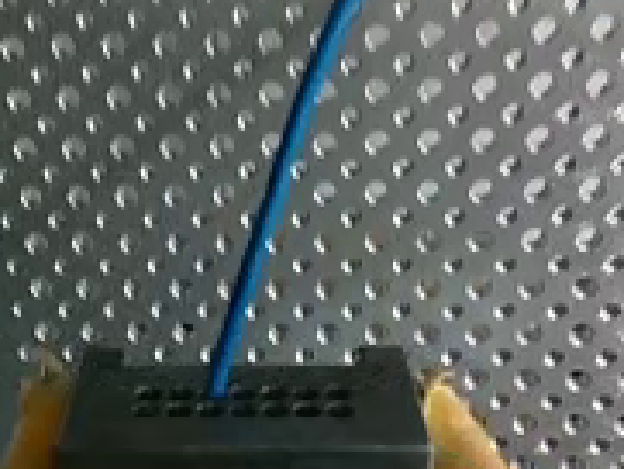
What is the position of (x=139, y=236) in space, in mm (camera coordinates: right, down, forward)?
(-70, 1, 419)

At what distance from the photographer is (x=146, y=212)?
1.365 ft

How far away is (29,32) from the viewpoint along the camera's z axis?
0.396m

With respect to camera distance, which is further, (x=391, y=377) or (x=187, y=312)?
(x=187, y=312)

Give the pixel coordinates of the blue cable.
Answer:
[284,167]

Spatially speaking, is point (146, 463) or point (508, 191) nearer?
point (146, 463)

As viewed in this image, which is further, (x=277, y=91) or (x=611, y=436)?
(x=611, y=436)

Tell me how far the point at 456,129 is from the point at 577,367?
0.110m

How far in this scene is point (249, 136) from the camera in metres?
0.405

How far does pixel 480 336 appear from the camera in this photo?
0.429 meters

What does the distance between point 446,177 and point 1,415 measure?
0.716 feet

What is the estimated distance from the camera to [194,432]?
0.380 feet

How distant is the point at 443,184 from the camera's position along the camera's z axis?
40.8 cm

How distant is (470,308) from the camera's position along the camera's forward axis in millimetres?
423

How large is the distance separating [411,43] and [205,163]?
0.091m

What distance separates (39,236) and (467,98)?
0.179 meters

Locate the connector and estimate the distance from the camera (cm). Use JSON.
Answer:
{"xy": [243, 425], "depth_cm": 11.7}

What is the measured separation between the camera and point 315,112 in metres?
0.401

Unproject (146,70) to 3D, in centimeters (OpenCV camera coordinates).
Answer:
(-6.4, -6.3, 40.1)
